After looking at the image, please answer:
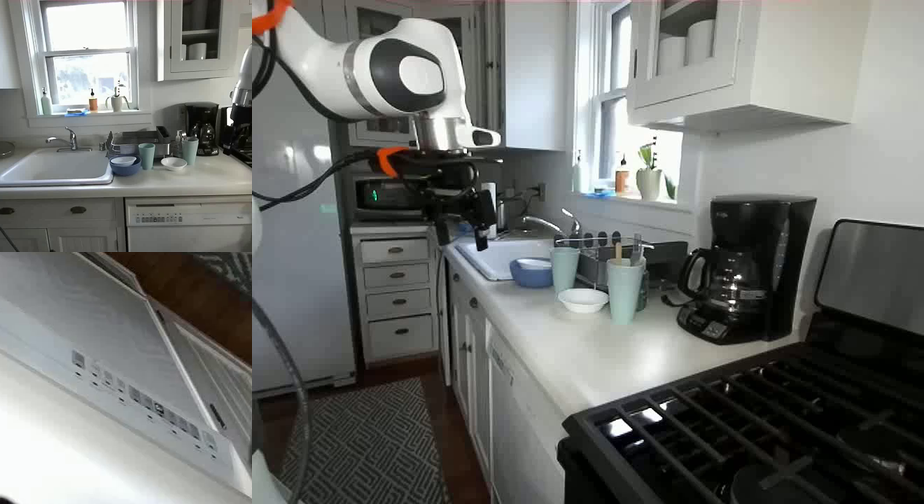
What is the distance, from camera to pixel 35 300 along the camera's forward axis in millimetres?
665

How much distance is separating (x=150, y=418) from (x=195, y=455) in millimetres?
65

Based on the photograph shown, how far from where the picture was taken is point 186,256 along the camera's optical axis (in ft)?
4.279

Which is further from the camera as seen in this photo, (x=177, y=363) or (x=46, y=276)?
(x=177, y=363)

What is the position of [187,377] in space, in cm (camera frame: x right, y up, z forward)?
(9.5, 0.2, 90.2)

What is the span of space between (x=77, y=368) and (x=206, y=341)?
808 millimetres

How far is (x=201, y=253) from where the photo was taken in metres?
1.307

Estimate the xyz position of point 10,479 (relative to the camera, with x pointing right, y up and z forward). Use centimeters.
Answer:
(-9.5, -8.4, 43.4)

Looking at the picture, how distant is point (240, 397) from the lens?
1.097m

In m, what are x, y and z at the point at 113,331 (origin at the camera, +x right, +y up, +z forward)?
(-0.021, 0.069, 0.796)

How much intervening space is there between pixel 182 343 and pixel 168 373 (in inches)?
12.17

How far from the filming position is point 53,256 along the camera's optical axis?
2.988 ft

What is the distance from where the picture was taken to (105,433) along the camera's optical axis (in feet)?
1.462

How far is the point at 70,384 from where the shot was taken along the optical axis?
52.6 cm

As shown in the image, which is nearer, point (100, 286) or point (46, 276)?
point (46, 276)

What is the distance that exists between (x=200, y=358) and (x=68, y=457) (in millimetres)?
726

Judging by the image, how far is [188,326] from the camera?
1326mm

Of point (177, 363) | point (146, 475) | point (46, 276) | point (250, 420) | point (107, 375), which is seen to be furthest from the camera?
point (250, 420)

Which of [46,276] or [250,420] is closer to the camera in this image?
[46,276]

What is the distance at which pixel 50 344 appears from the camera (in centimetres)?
57.3

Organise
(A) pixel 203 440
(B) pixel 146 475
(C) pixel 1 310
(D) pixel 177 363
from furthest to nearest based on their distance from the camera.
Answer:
1. (D) pixel 177 363
2. (A) pixel 203 440
3. (C) pixel 1 310
4. (B) pixel 146 475

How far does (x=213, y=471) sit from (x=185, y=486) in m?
0.156

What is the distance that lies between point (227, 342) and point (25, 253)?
76.9cm
